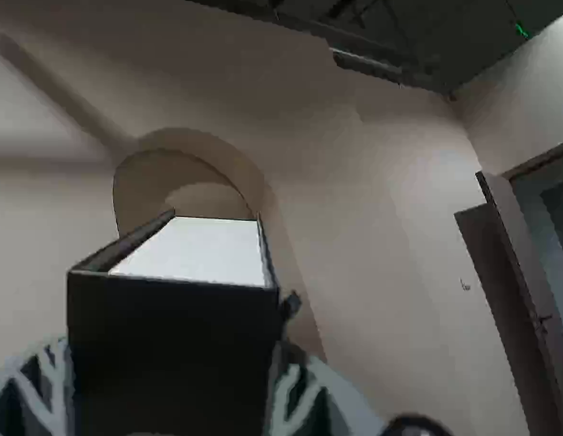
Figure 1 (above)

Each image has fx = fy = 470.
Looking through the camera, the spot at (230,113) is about 2.1 meters away.
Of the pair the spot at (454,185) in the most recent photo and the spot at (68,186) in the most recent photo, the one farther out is the spot at (454,185) in the most recent photo.
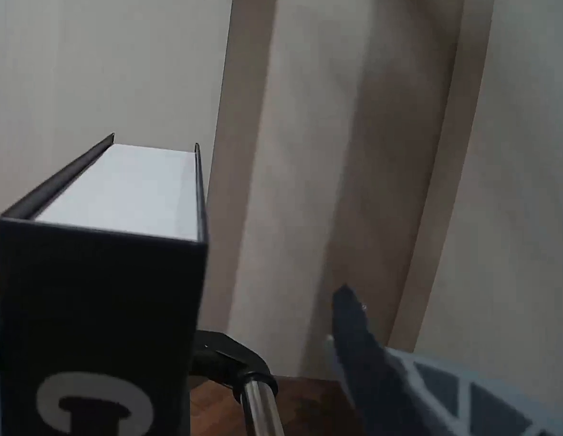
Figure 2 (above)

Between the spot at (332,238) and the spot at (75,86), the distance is 1.0 meters.
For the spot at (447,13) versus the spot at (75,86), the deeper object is the spot at (447,13).
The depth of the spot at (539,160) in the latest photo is 1.6 meters.
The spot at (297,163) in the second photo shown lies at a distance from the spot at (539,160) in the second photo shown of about 0.8 meters.
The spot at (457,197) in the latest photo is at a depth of 1.6 meters.
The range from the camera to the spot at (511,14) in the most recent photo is 1.4 meters.
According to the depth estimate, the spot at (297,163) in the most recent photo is 1.7 meters from the camera.
